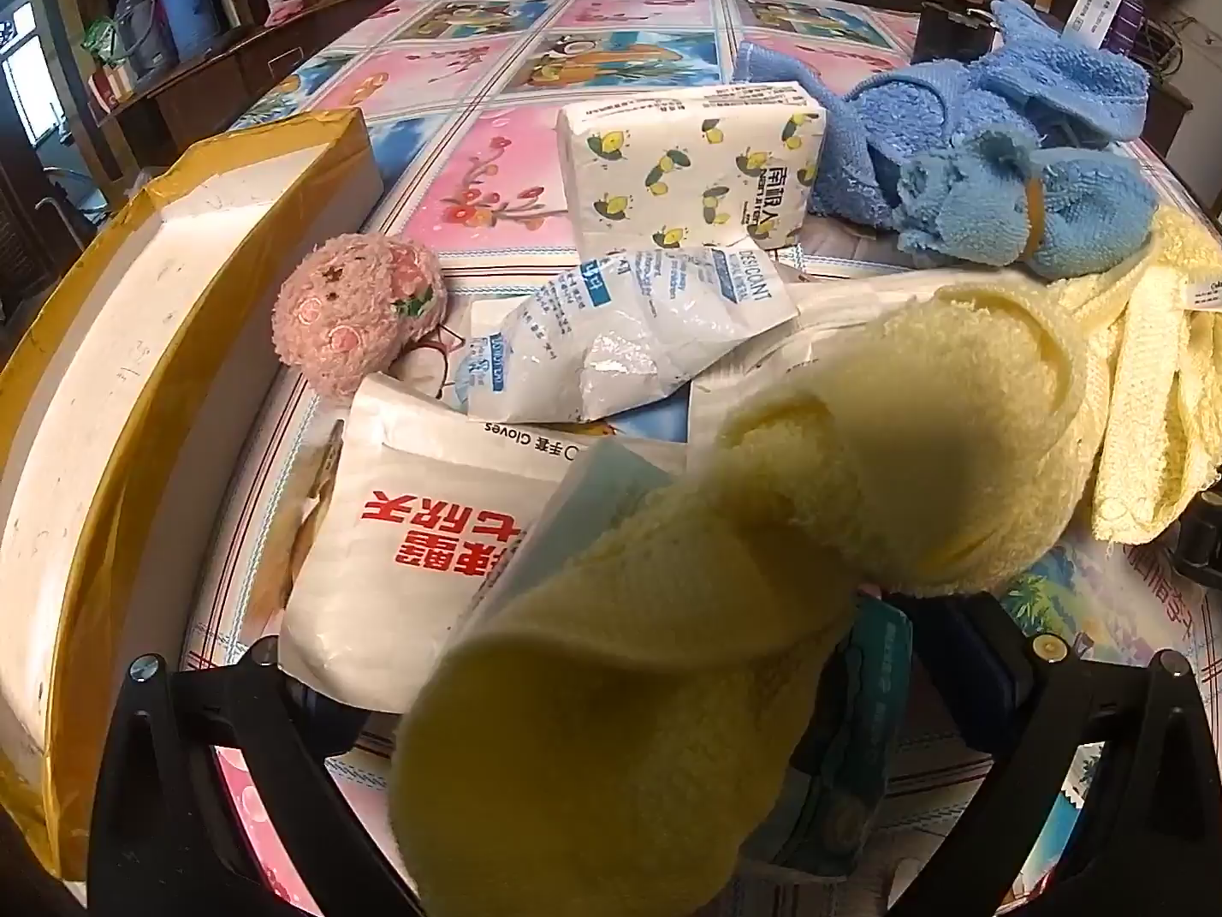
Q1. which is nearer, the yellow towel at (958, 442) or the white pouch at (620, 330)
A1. the yellow towel

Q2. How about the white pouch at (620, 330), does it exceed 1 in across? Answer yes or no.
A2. yes

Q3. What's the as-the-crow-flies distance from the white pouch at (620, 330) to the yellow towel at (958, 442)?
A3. 7.7 cm

